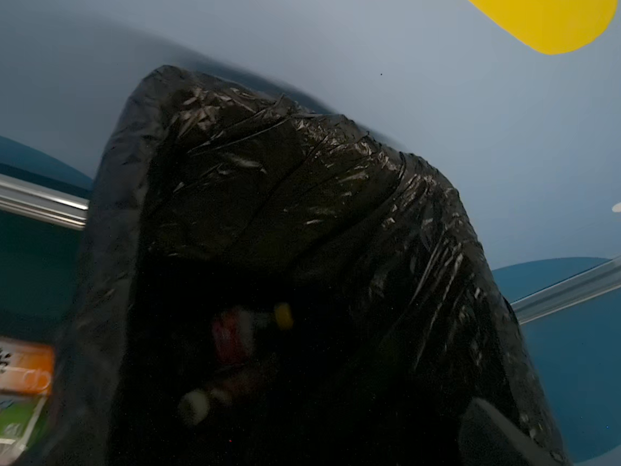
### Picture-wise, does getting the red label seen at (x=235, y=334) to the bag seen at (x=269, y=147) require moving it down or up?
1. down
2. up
2

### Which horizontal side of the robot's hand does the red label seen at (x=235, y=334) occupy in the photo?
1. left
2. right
1

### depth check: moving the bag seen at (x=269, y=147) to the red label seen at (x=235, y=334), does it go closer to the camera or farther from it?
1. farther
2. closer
1

